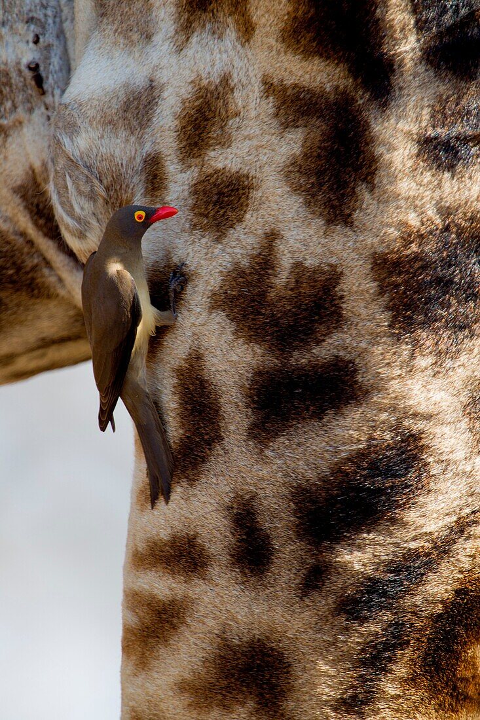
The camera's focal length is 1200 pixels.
Query: Estimate depth: the bird @ x=129, y=332. No need to be exact. Use a full sentence.
Result: The estimated depth of the bird @ x=129, y=332 from the camera is 73 cm.
Query: Let me know the depth of pixel x=163, y=547. No need to be exact. Use a full sentence.
Result: Pixel x=163, y=547 lies at roughly 74 cm from the camera.
Query: From the camera, how far is pixel x=342, y=408? No need to be exact. Use a full sentence.
Result: The range from the camera to pixel x=342, y=408 is 69 cm.
Query: i need the depth for pixel x=479, y=78
No need to be exact. Use a full sentence.
Result: Pixel x=479, y=78 is at a depth of 69 cm.
Query: The bird @ x=129, y=332 and pixel x=471, y=434: distance? No need to be exact. Use a full sentence.
Result: The estimated distance from pixel x=471, y=434 to the bird @ x=129, y=332 is 21 cm.
Query: What depth would a depth sensor at the camera report for pixel x=471, y=434? No need to be exact. Use a full sentence.
Result: The depth of pixel x=471, y=434 is 68 cm.
